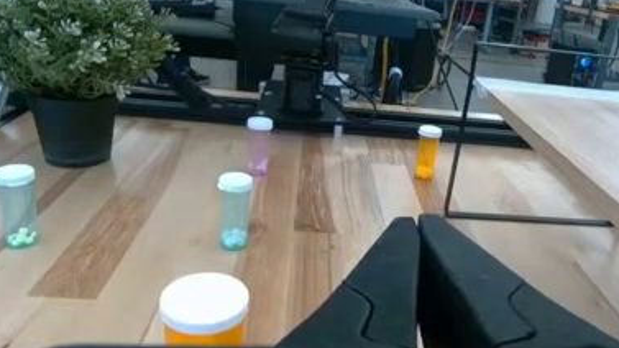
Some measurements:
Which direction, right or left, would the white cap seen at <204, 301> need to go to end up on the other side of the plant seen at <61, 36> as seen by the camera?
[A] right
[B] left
B
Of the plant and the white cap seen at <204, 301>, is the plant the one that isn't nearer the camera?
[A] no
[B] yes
B
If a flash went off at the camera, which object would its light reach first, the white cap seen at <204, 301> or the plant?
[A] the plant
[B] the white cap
B
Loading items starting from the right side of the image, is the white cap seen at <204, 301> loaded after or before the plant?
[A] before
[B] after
A
